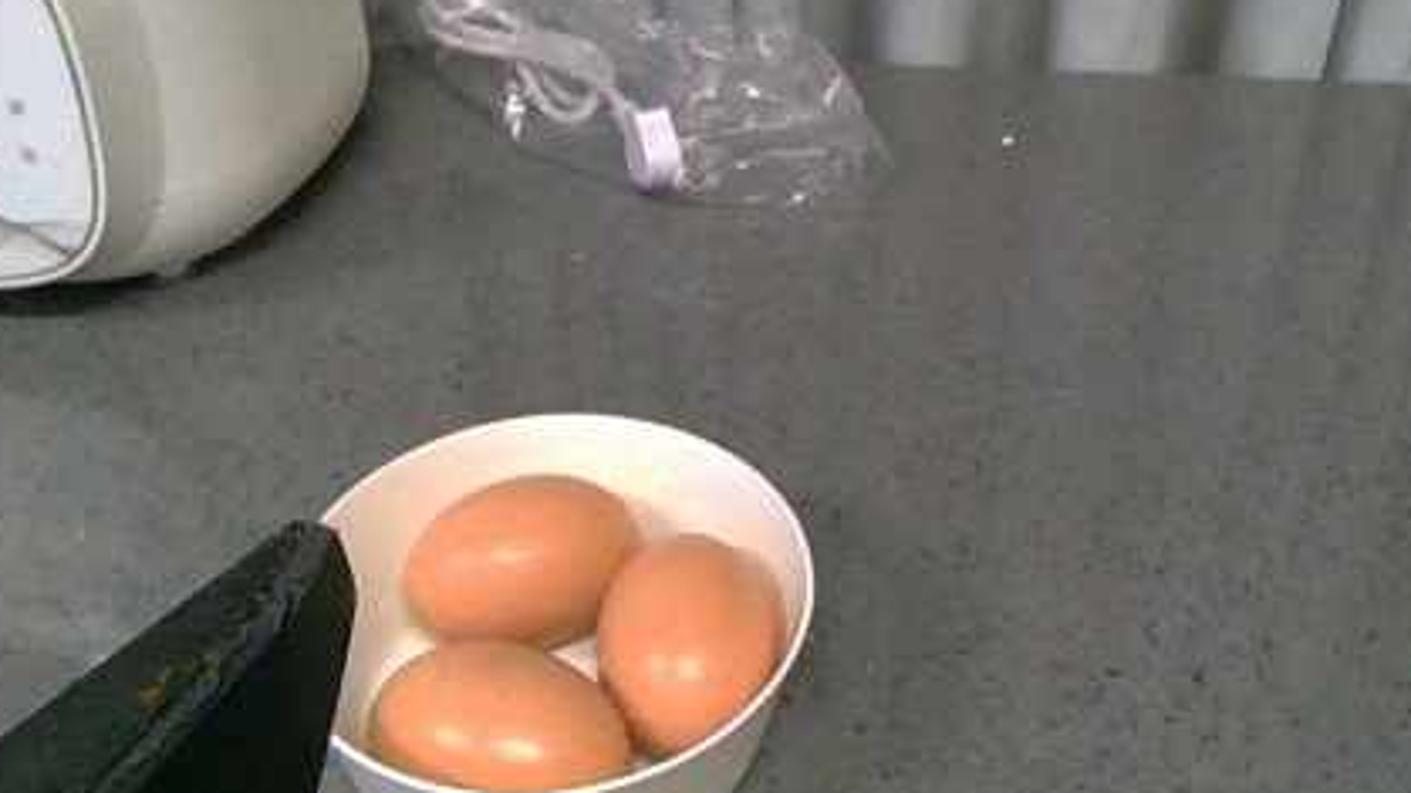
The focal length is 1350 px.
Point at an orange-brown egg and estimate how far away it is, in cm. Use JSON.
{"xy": [514, 561], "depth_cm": 32.0}
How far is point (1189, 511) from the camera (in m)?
0.396
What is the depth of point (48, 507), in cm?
39.1
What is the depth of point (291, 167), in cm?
51.0
